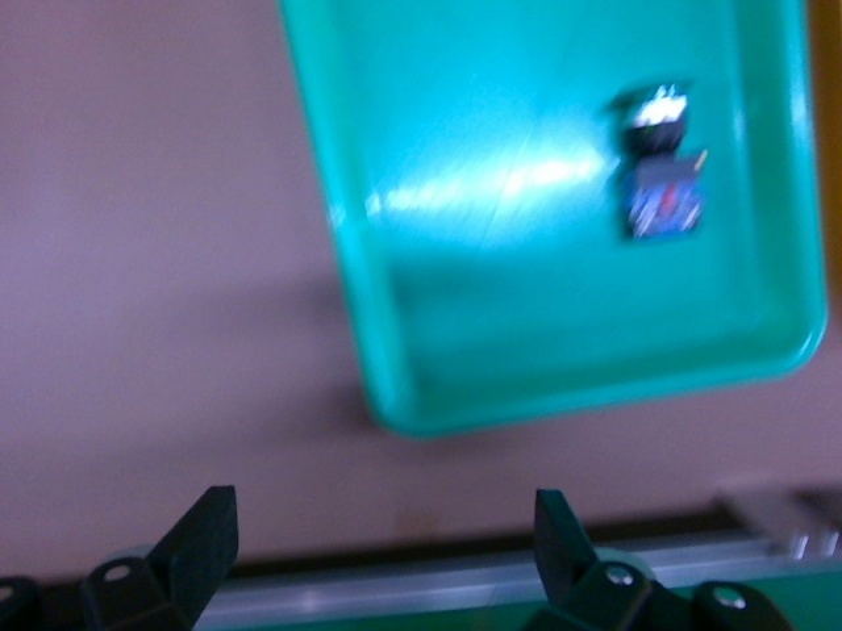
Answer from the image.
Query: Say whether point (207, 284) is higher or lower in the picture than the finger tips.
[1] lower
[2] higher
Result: [2] higher
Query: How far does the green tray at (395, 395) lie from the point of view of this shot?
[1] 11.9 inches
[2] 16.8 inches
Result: [1] 11.9 inches
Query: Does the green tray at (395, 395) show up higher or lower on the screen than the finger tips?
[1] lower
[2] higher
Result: [2] higher
